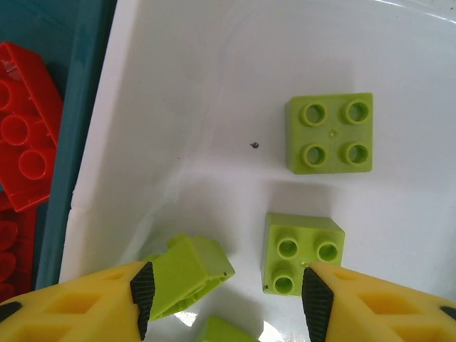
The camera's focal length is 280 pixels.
Question: I need to know whether the light green brick at pixel (195, 265) is less than 4 centimeters from the hand's fingertips.
Answer: Yes.

Question: I need to know whether the light green lego at pixel (330, 128) is less than 20 centimeters from the hand's fingertips.
Answer: Yes.

Question: I need to know whether the red lego brick at pixel (30, 101) is less than 6 centimeters from the hand's fingertips.
Answer: No.

